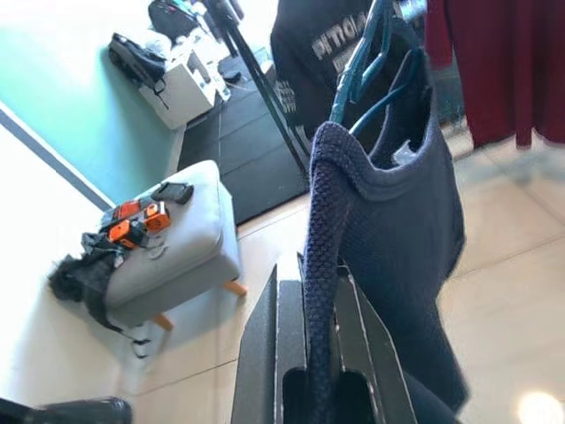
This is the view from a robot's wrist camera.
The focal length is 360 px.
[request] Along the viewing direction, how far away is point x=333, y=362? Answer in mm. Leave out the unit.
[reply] 68
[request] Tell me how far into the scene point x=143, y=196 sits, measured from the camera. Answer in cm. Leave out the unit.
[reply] 135
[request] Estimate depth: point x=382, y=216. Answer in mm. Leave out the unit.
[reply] 108
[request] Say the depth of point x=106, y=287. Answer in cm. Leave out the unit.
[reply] 109
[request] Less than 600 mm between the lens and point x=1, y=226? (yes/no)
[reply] No.
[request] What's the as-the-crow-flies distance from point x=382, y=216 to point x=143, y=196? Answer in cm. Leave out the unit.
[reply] 136
